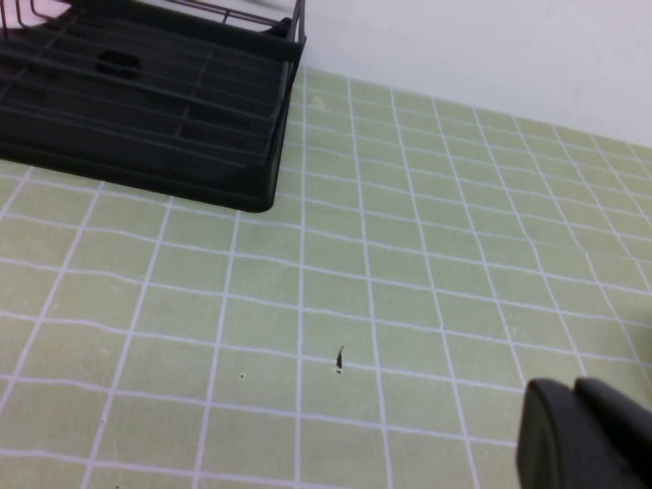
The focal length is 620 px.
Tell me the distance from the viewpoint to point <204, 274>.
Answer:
400 millimeters
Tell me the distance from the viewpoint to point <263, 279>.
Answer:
412 millimeters
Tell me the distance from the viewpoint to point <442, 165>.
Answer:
583 millimeters
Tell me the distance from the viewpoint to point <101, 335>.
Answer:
347 millimeters
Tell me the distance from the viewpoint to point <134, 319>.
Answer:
361 millimeters
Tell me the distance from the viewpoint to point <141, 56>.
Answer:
545 millimeters
